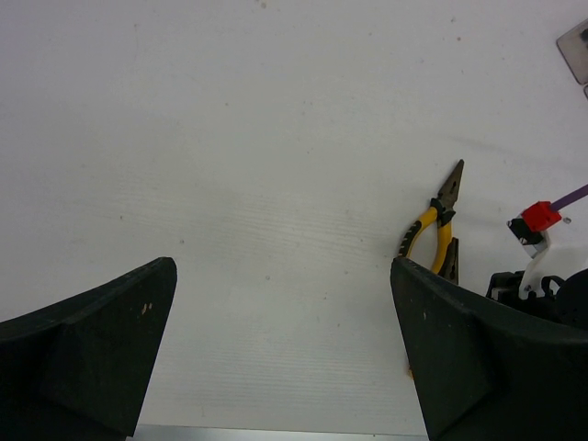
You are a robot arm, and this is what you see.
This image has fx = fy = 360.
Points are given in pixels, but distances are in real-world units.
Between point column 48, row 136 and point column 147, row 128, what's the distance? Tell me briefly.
It's about 0.089 m.
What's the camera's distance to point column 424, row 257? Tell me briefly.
Around 0.409 m.
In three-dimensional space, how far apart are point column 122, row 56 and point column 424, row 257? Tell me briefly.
~0.388 m
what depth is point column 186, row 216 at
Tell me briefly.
Somewhere near 0.354 m.
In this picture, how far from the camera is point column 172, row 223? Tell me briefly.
It's about 0.350 m away.
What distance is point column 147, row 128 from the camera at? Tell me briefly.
It's about 0.357 m away.
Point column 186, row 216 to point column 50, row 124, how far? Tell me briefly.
The distance is about 0.154 m.
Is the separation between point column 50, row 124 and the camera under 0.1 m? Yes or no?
No
